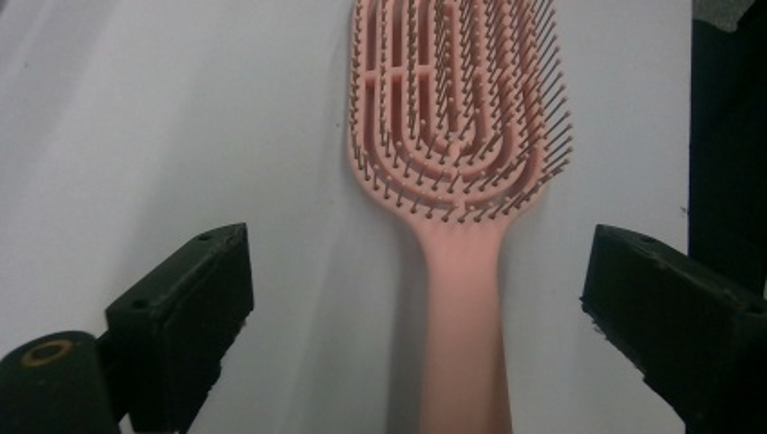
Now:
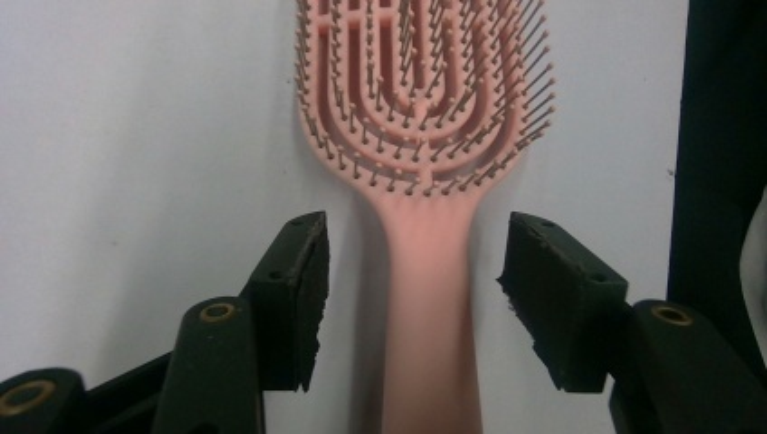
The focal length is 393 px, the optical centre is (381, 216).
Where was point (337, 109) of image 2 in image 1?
[382, 148]
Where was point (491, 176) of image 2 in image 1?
[517, 206]
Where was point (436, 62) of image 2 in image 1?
[468, 110]
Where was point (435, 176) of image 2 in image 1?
[467, 205]
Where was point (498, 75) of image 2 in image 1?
[521, 121]
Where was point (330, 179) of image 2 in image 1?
[373, 209]
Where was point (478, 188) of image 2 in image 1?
[506, 217]
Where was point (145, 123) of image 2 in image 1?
[214, 159]
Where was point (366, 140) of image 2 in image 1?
[407, 174]
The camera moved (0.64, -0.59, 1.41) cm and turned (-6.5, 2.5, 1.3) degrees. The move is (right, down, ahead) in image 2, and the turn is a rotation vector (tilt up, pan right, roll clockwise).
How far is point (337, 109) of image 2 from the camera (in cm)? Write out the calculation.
In image 1: (382, 148)
Lens distortion: small
Corrected for the turn = (382, 148) rotated by (6.5, -2.5, -1.3) degrees = (363, 101)
Shift in x = 363 - 337 = 26 px
Pixels from centre = 363 - 381 = -18 px
Depth = (focal length * move right - pixels from centre * move ahead) / shift = (393 * 0.64 - (-18) * 1.41) / 26 = (251.52 - (-25.38)) / 26 = 276.9 / 26 = 10.6 cm
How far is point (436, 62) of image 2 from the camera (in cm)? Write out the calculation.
In image 1: (468, 110)
Lens distortion: small
Corrected for the turn = (468, 110) rotated by (6.5, -2.5, -1.3) degrees = (450, 60)
Shift in x = 450 - 436 = 14 px
Pixels from centre = 450 - 381 = 69 px
Depth = (focal length * move right - pixels from centre * move ahead) / shift = (393 * 0.64 - 69 * 1.41) / 14 = (251.52 - 97.29) / 14 = 154.23 / 14 = 11.0 cm
